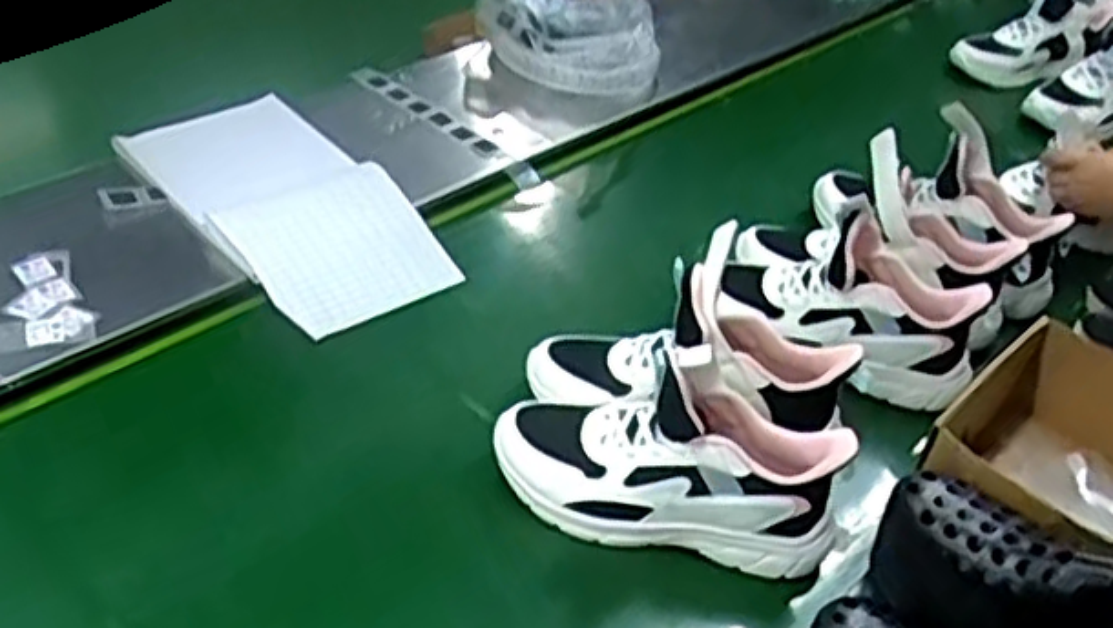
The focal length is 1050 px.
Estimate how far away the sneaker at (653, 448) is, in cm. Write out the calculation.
Edge pixels: (497, 418), (835, 486)
Actual span across the line of sight: about 26.4 cm
Span in the image = sqrt((835 - 497)^2 + (486 - 418)^2) = 345 px
Depth = focal length * actual span / span in the image = 1050 * 26.4 / 345 = 80.3 cm
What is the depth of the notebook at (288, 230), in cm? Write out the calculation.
Edge pixels: (113, 138), (463, 279)
Actual span across the line of sight: about 38.1 cm
Span in the image = sqrt((463 - 113)^2 + (279 - 138)^2) = 377 px
Depth = focal length * actual span / span in the image = 1050 * 38.1 / 377 = 106.1 cm
